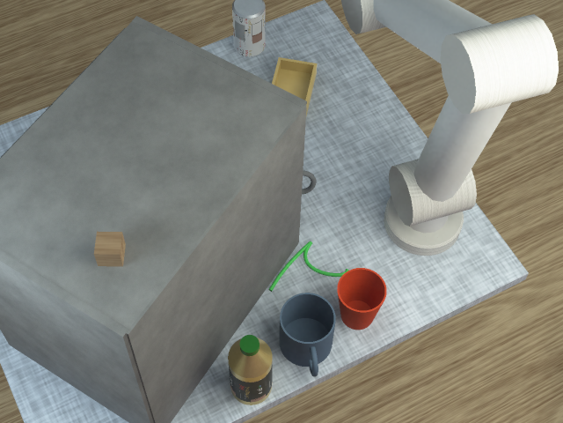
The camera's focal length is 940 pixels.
How far is the cup at column 360, row 296 away from the bottle at column 250, row 370?
(A) 0.29 meters (B) 0.08 meters (C) 0.15 meters (D) 0.55 meters
A
What's the camera depth reading for the can at column 249, row 26?
(A) 1.03 meters (B) 1.88 meters
B
How far are the can at column 249, row 26 and the surface at column 336, row 110 from each other?
(A) 0.38 meters (B) 0.24 meters
B
Quick one: depth of the bottle at column 250, row 370?
(A) 0.83 meters (B) 1.46 meters (C) 2.56 meters
B
Please report the distance between the lens and the cup at column 360, row 296.
(A) 1.66 meters (B) 2.82 meters
A
